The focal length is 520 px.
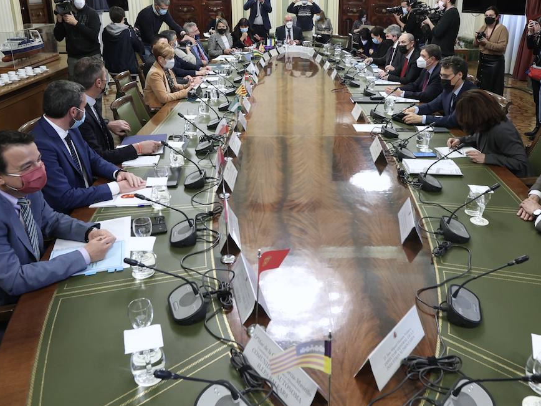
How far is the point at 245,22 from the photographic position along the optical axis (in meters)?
8.53

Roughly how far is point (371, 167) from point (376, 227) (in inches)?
28.7

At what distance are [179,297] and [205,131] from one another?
2029 mm

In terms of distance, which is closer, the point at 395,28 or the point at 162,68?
the point at 162,68

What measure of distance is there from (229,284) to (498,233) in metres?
1.10

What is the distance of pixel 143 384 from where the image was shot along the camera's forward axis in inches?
51.6

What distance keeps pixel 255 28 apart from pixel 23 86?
5164mm

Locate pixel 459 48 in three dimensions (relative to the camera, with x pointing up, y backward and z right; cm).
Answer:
(276, -914, 338)

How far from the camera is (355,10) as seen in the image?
35.7 feet

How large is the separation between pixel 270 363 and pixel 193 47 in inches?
241

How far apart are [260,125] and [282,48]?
4616 millimetres

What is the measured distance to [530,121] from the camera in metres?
6.08

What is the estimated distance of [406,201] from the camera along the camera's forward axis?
2.06 m

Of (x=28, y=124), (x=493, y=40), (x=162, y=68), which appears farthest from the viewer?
(x=493, y=40)

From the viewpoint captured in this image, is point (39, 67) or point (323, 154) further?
point (39, 67)

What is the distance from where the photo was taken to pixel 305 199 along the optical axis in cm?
236

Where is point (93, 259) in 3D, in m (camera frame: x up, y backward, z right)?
(-0.19, -1.82, -0.61)

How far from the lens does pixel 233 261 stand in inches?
72.7

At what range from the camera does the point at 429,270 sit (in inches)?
70.3

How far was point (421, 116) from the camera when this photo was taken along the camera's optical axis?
356 cm

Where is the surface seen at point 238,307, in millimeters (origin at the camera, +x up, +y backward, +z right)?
(-313, -1586, -96)

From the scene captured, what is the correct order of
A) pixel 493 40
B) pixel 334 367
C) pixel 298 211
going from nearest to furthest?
pixel 334 367, pixel 298 211, pixel 493 40

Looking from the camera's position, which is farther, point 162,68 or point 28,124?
point 162,68
